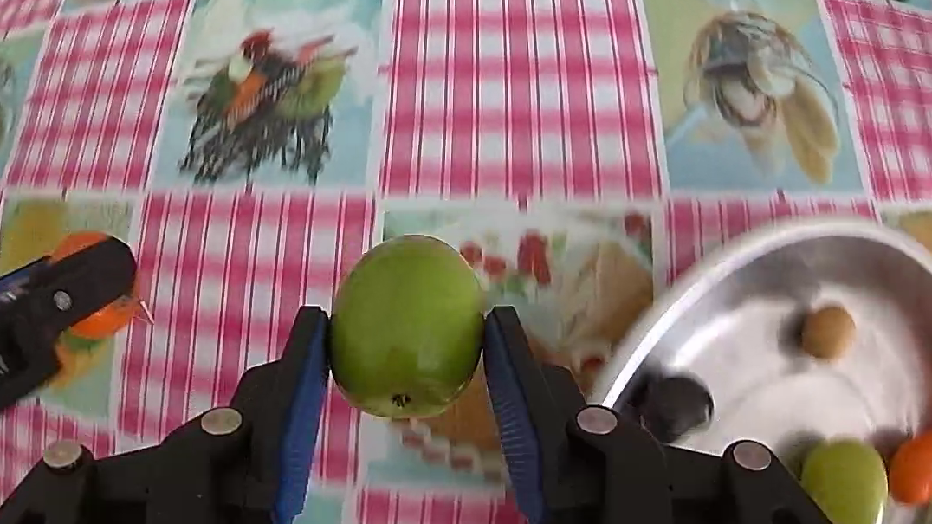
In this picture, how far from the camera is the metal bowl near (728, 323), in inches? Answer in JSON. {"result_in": 7.2}
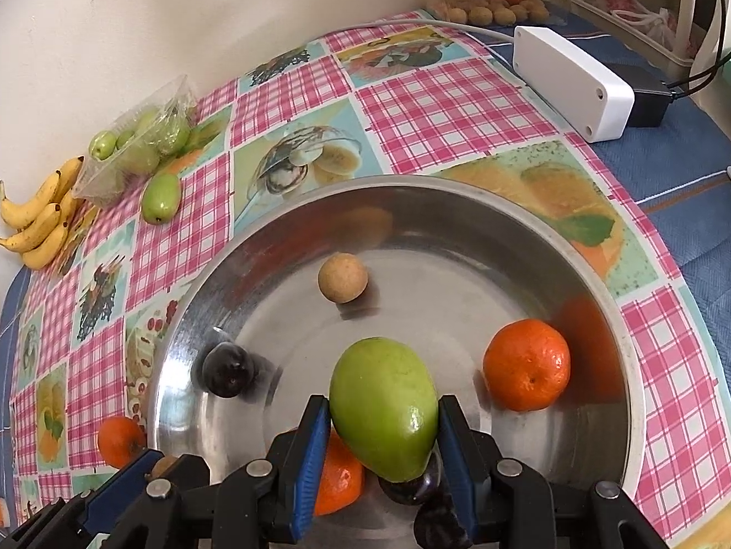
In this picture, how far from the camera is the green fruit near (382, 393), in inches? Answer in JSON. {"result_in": 4.2}
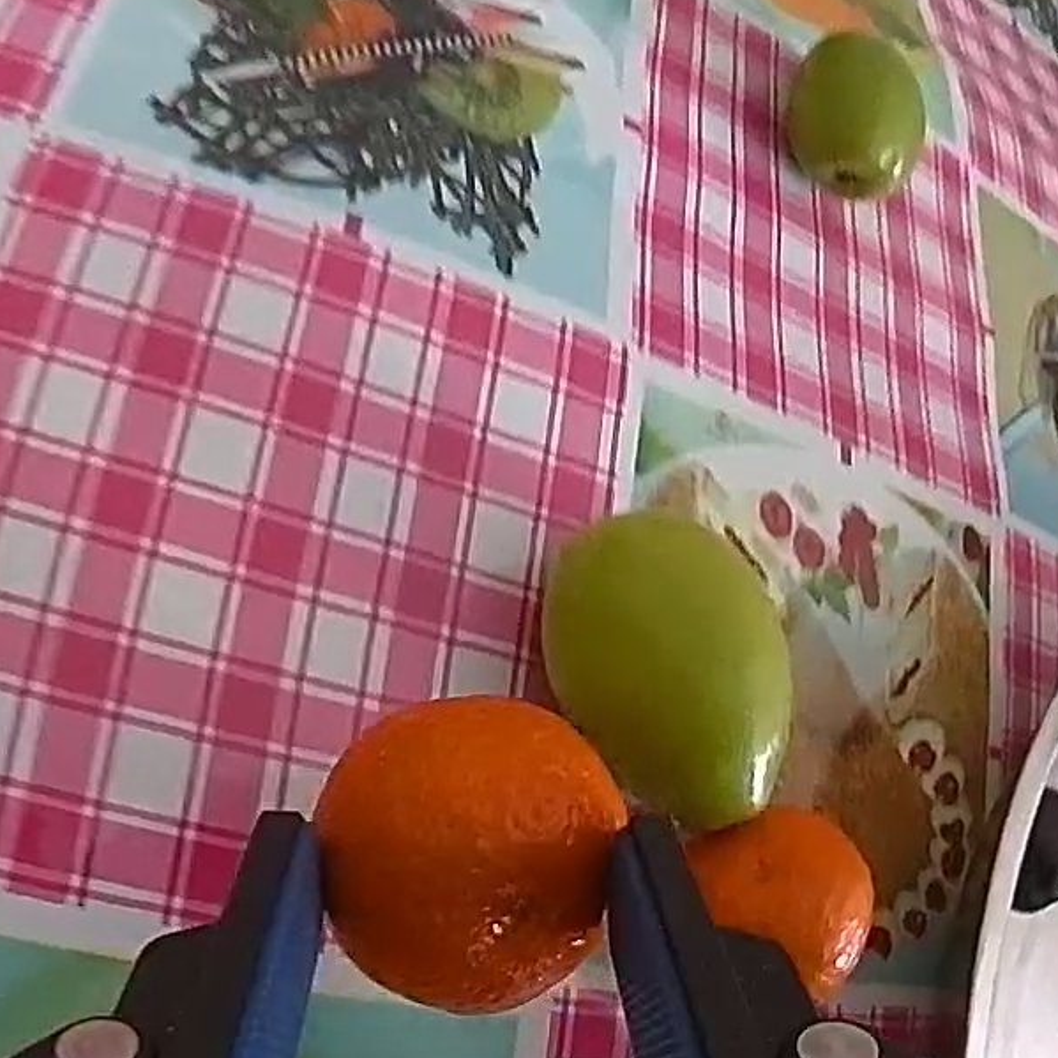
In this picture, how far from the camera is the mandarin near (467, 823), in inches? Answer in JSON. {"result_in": 4.5}
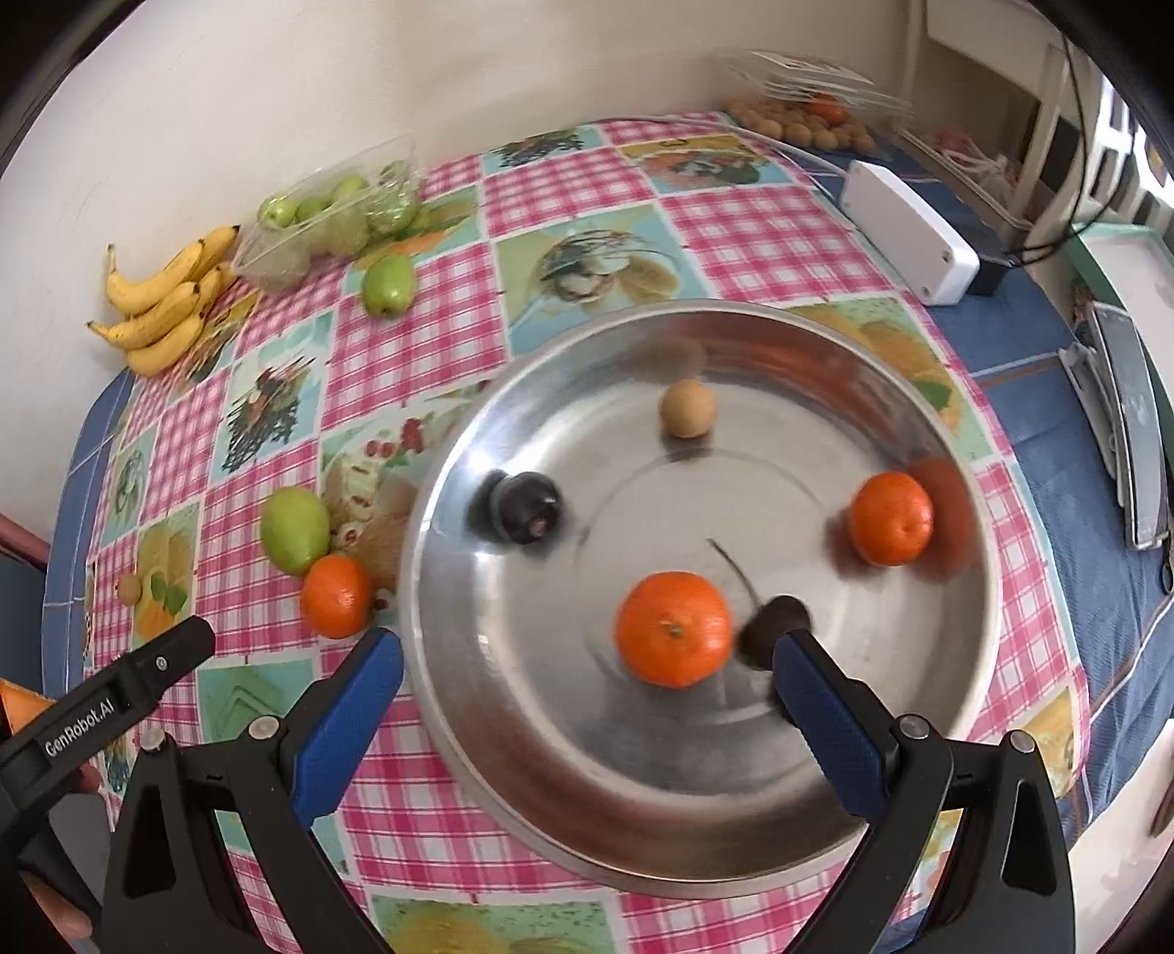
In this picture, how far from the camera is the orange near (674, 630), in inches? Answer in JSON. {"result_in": 5.3}
